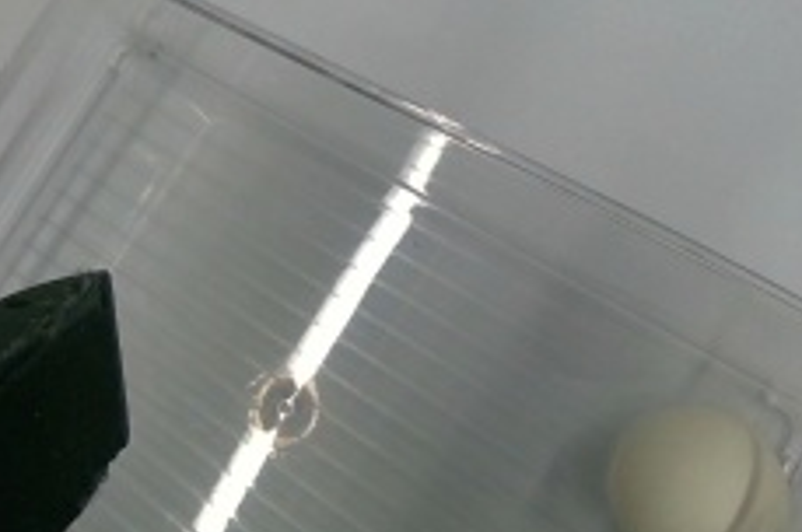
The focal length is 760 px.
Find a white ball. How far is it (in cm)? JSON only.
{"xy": [698, 491], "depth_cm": 16.6}
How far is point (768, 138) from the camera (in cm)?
22.1
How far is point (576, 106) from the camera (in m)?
0.235
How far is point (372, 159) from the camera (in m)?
0.245
